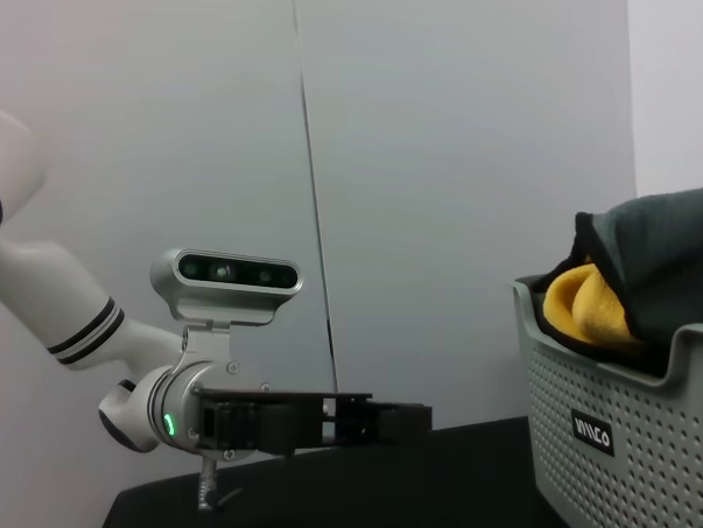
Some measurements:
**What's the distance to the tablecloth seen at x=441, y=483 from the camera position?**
27.2 in

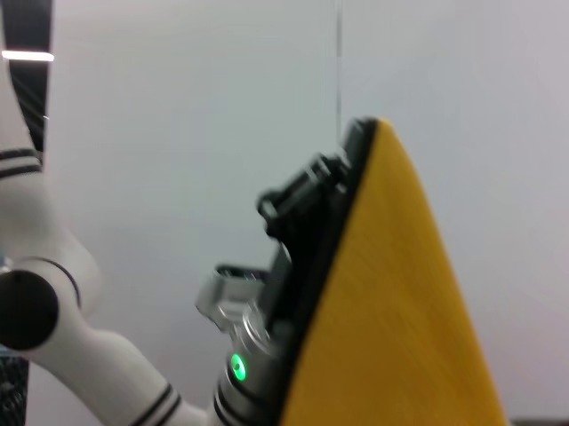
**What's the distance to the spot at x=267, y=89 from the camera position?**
31.4 in

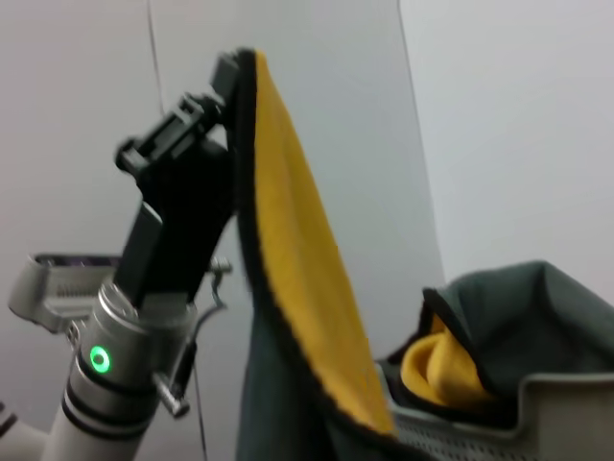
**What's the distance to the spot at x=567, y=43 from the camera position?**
26.4 in

